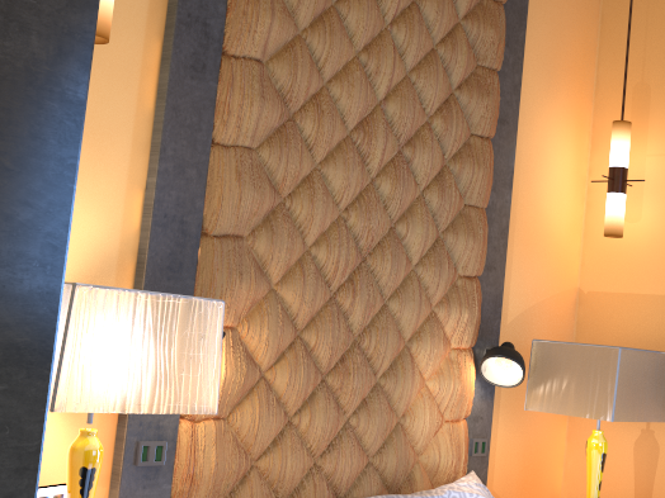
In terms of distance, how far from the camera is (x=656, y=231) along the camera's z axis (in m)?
5.12

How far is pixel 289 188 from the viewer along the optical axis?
382cm

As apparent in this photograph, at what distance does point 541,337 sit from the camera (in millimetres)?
5133

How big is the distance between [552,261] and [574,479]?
40.7 inches

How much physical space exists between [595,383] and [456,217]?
87 cm

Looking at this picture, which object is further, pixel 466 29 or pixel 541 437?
pixel 541 437

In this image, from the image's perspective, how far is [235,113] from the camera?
362cm

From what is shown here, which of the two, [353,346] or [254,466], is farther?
[353,346]

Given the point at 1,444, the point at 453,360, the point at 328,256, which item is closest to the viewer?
the point at 1,444

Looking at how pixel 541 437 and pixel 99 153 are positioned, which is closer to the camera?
pixel 99 153

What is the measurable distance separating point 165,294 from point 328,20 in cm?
149

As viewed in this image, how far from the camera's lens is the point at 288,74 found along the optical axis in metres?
3.79

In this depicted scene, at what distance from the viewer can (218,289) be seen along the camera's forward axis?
358 centimetres

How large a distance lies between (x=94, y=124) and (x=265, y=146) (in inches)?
24.5

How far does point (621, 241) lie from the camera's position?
524 centimetres

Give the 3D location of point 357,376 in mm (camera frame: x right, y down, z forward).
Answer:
(90, 461, 4063)

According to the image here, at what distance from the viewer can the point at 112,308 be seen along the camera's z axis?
2.70 metres

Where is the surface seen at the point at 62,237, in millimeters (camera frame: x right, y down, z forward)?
(-430, -19, 1826)

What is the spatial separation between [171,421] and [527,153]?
88.4 inches

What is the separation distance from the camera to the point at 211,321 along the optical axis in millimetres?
2925

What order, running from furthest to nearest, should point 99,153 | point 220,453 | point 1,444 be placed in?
1. point 220,453
2. point 99,153
3. point 1,444

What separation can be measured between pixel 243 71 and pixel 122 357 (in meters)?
1.26

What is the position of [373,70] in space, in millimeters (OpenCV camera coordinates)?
(152, -657, 4117)
